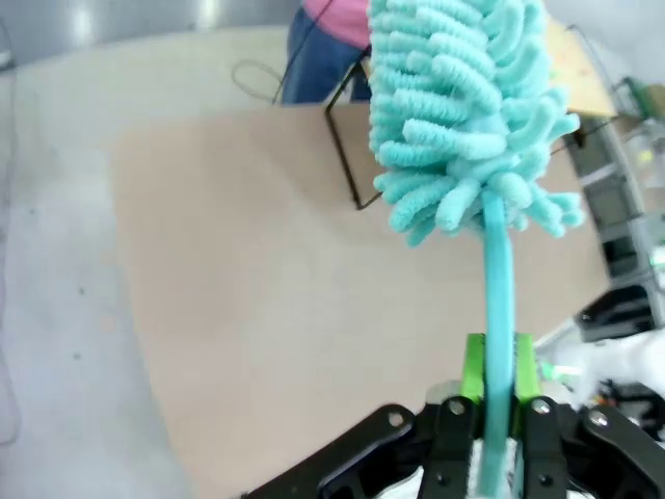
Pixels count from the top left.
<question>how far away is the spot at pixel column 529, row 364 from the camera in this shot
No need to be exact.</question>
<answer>11 centimeters</answer>
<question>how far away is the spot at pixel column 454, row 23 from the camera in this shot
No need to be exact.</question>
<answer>12 centimeters</answer>
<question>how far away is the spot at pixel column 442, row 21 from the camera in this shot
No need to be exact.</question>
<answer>12 centimeters</answer>
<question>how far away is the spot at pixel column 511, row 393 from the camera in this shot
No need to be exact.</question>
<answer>11 centimeters</answer>
